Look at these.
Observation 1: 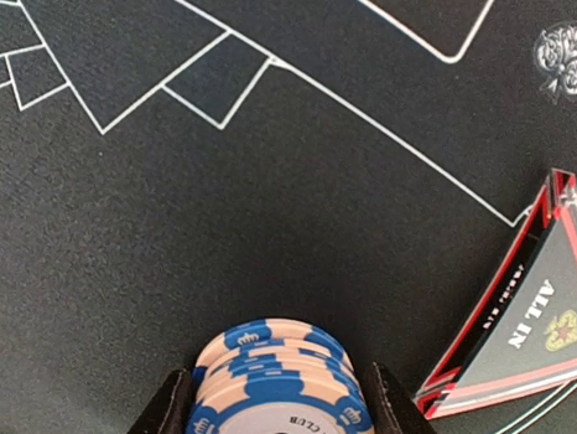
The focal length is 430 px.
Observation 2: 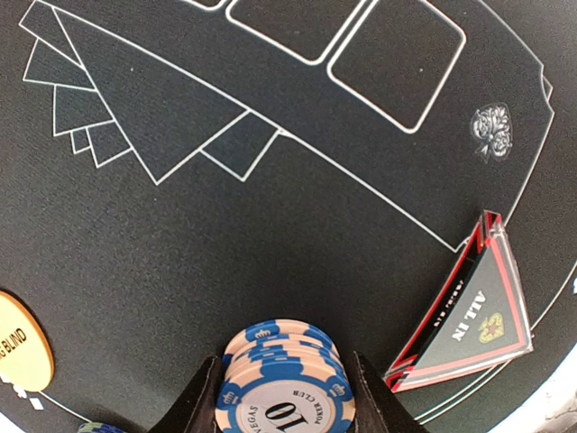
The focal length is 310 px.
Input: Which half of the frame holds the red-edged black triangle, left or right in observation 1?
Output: right
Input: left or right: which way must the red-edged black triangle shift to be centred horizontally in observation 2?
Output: left
